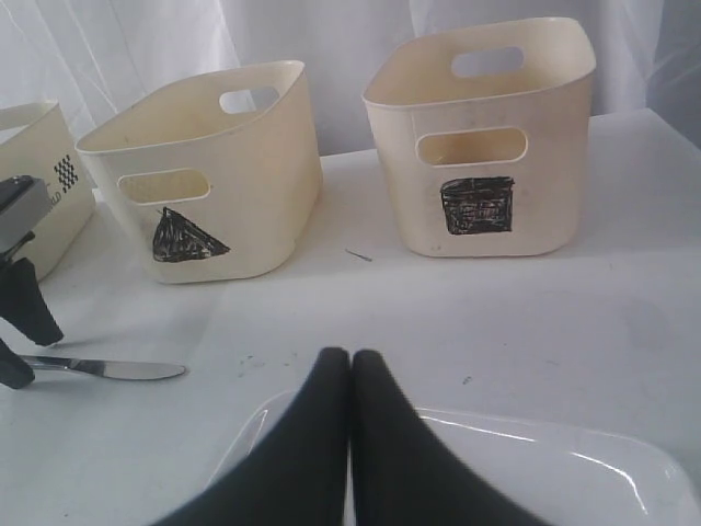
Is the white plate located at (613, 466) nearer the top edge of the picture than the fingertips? No
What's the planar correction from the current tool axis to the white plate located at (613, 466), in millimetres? Right 151 mm / down 152 mm
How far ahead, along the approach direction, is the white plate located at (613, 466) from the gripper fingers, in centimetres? 14.2 cm
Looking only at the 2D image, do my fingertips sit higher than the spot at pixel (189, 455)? Yes
